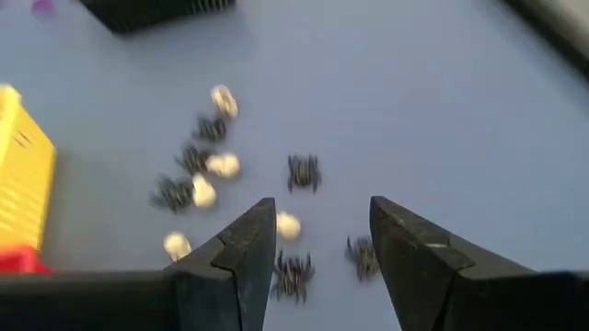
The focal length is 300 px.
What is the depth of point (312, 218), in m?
0.211
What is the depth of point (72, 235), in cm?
21.0
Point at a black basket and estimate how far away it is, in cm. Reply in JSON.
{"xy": [127, 15], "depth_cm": 28.3}
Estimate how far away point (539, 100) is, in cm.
25.4
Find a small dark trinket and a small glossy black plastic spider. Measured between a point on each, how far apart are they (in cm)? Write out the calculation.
Small dark trinket: pixel (304, 165), depth ≈ 23.0 cm
Small glossy black plastic spider: pixel (212, 132), depth ≈ 24.8 cm
Offset across the image ≈ 8.1 cm
Depth offset = 24.8 - 23.0 = 1.8 cm
Total distance = sqrt(offset across the image^2 + depth offset^2) = sqrt(8.1^2 + 1.8^2) = 8.3 cm
